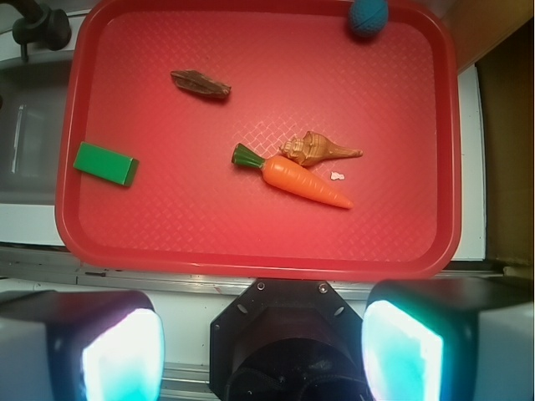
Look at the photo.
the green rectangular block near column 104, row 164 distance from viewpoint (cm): 29
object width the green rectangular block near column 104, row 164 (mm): 31
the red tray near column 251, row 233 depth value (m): 0.29
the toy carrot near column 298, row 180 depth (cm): 27
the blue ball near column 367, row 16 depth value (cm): 28
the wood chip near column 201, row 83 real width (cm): 2
